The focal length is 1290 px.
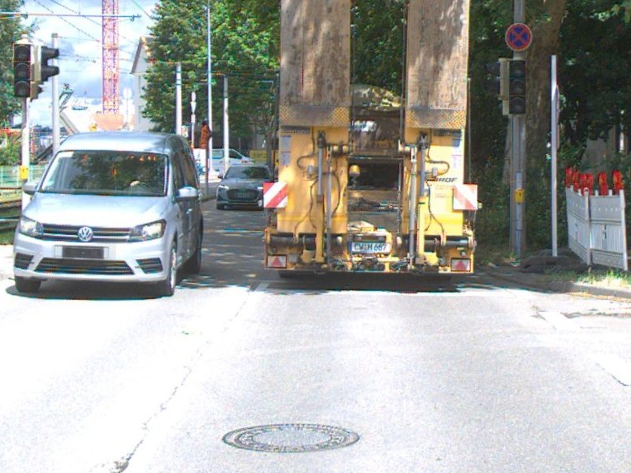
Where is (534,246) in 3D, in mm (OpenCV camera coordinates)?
(3509, 157, 20637)

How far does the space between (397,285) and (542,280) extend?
198 cm

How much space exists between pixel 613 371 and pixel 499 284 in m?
6.80

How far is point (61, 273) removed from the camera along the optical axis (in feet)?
49.5

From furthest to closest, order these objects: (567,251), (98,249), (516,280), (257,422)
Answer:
(567,251) → (516,280) → (98,249) → (257,422)

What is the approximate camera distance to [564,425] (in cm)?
771

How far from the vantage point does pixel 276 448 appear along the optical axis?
7.08 m

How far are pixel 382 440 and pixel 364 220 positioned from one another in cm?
866

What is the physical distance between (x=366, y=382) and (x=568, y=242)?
1230 centimetres

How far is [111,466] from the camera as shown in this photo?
677 cm

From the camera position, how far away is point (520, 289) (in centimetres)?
1569

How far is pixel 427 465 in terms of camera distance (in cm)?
680

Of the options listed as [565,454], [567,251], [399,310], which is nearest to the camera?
[565,454]

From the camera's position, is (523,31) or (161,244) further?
(523,31)

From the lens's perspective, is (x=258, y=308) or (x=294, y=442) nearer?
(x=294, y=442)

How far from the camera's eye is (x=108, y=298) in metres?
14.2

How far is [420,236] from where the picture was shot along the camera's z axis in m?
15.2

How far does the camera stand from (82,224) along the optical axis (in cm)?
1463

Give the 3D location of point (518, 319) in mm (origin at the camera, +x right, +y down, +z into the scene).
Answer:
(1960, 766, 12463)

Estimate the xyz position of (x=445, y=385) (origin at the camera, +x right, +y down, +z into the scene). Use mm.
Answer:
(904, 982, 9014)

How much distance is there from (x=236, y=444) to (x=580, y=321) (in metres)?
6.25

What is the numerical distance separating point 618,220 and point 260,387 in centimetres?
1280

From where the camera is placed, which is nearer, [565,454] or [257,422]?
[565,454]
